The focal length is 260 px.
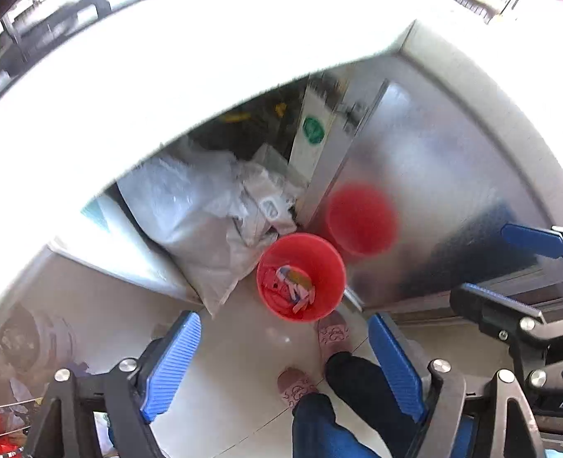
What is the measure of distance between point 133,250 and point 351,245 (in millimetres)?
443

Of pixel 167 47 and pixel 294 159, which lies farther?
pixel 294 159

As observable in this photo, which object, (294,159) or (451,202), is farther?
(294,159)

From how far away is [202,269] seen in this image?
64.1 cm

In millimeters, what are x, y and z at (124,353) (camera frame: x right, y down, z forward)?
(-542, 417, 666)

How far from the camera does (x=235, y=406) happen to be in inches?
26.16

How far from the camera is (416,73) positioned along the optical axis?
18.8 centimetres

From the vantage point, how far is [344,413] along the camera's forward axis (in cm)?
66.3

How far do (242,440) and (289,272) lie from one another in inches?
23.94

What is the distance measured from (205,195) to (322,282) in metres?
0.442

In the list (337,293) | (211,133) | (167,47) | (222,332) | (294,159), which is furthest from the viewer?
(222,332)

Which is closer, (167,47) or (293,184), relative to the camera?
(167,47)

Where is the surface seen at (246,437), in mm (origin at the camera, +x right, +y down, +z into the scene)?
(-117, 692, 627)

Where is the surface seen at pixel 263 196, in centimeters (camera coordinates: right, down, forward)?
(-4.2, -7.6, 59.0)

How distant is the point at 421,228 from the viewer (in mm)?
349

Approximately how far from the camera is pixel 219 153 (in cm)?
41.7

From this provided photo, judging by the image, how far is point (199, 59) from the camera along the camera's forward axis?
0.088m

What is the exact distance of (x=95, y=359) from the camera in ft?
2.085

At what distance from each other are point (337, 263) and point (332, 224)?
0.111m

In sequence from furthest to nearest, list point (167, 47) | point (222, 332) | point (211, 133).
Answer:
1. point (222, 332)
2. point (211, 133)
3. point (167, 47)

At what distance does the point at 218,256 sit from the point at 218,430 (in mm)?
597

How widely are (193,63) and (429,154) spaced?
0.268m

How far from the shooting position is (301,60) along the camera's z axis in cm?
12.8
